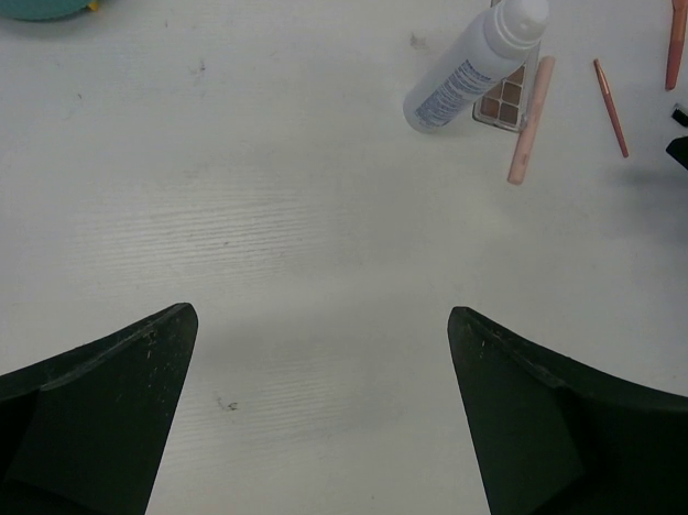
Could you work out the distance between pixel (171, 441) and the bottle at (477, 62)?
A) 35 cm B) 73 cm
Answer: A
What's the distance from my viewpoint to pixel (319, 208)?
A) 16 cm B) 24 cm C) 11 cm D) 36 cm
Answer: D
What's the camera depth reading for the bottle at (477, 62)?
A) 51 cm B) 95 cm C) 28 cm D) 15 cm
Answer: C
